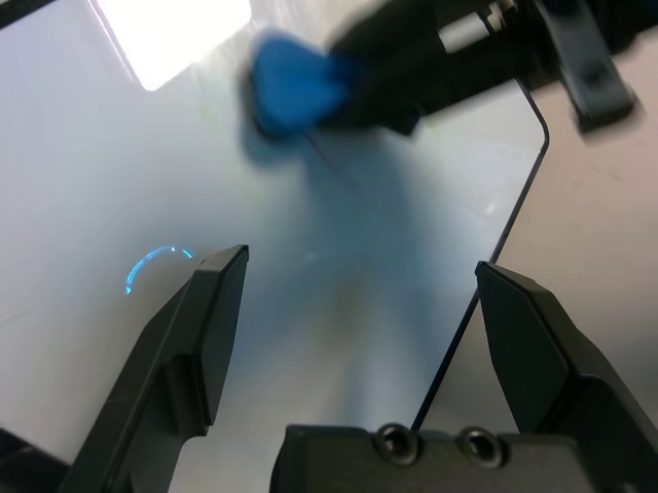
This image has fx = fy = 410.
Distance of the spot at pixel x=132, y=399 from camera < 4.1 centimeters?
no
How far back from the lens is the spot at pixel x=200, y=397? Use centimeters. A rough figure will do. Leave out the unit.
8
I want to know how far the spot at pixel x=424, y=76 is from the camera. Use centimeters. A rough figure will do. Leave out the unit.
16
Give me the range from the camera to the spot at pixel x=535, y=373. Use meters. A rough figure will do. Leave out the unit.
0.09
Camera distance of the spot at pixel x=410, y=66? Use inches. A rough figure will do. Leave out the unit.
6
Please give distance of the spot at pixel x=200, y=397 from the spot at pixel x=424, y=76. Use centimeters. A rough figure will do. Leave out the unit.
14
